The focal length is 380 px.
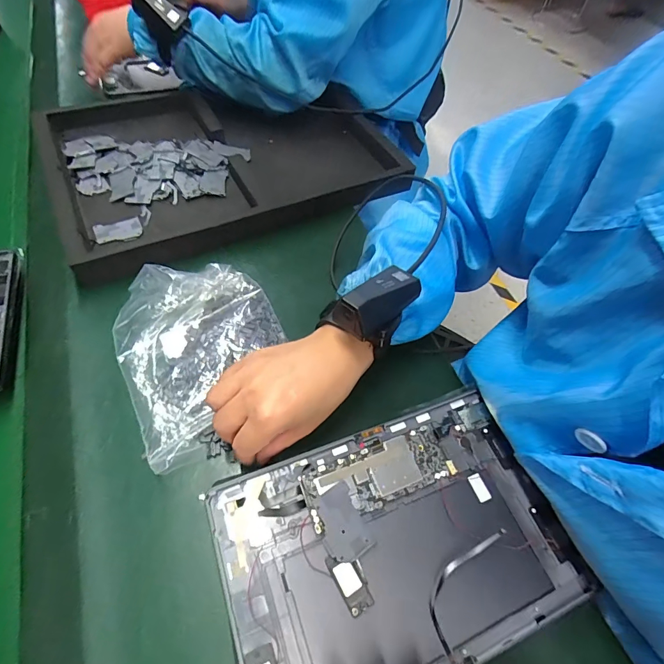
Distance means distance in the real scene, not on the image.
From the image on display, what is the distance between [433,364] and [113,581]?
1.056 ft

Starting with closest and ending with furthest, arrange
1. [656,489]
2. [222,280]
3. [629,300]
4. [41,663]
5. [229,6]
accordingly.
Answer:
[656,489] < [629,300] < [41,663] < [222,280] < [229,6]

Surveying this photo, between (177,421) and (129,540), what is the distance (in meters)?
0.093

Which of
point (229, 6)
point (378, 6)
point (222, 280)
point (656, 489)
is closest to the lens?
point (656, 489)

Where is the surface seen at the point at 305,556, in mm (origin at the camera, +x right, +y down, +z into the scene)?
(-19, 162, 280)

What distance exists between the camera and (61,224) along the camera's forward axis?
1.370 ft

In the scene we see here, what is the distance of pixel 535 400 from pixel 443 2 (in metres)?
0.702

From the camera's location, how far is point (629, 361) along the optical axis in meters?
0.224

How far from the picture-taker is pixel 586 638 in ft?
0.971

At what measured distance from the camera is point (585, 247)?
25.6 centimetres

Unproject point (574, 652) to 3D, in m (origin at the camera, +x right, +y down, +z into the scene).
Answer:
(0.183, 0.241, 0.293)

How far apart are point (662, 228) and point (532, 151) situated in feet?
0.391

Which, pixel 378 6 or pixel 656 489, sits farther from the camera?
pixel 378 6

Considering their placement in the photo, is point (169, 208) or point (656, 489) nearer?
point (656, 489)

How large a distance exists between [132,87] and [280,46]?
0.890 feet

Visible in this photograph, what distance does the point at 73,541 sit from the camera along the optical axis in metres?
0.284

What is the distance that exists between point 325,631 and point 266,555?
61 millimetres

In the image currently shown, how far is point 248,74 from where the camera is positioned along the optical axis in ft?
1.649

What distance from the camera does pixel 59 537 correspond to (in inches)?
11.26

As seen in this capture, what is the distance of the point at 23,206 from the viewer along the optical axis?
0.460 metres

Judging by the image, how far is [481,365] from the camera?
36.7 cm

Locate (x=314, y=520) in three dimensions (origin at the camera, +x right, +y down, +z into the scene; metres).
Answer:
(-0.013, 0.141, 0.290)
